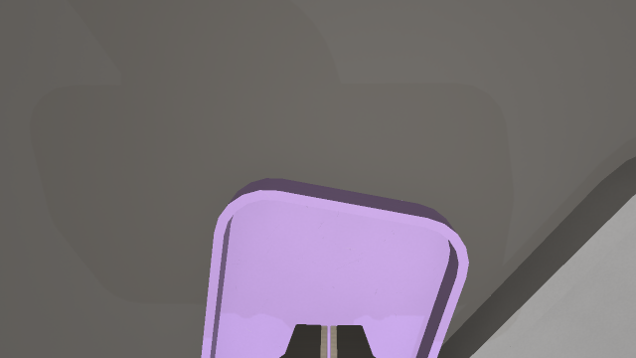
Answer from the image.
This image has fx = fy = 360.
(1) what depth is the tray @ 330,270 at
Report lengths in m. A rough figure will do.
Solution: 0.12 m
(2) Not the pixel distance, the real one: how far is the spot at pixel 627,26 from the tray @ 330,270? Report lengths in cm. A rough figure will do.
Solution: 11 cm
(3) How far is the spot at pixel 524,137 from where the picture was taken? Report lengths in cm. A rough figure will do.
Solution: 11 cm
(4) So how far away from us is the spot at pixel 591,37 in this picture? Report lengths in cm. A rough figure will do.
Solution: 10 cm
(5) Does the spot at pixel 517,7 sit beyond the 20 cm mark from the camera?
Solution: no
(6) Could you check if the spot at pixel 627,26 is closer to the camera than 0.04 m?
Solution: no
